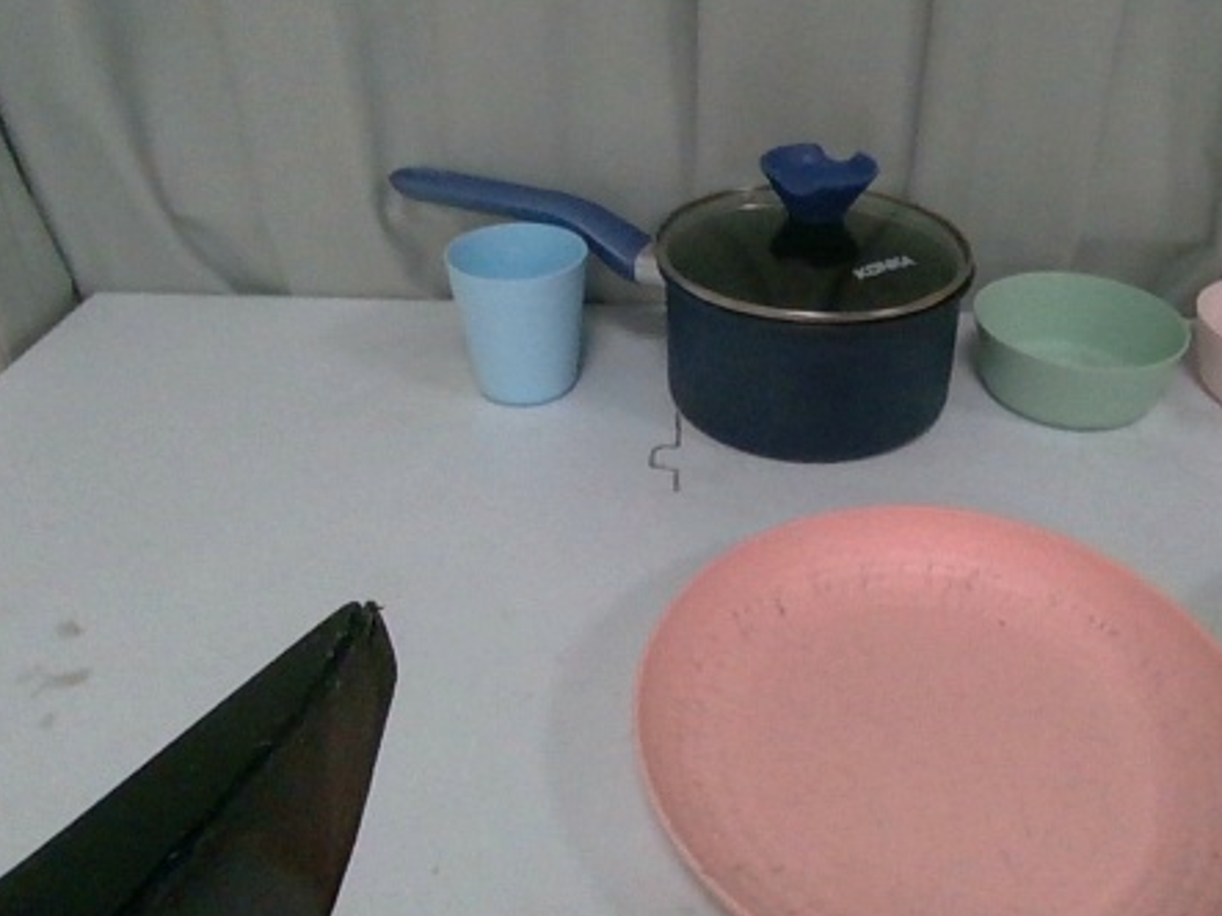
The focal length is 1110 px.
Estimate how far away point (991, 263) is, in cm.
68.8
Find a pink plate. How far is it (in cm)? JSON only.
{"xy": [950, 754], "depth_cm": 41.6}
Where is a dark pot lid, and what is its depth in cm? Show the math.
Position in the image: (889, 257)
Edges: (657, 248), (971, 264)
Size in the image = sqrt((971 - 657)^2 + (264 - 248)^2) = 314 px
True size ≈ 16.5 cm
Distance from the camera = focal length * true size / size in the image = 1110 * 16.5 / 314 = 58.3 cm
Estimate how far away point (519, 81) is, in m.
0.625
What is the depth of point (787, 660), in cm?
45.9
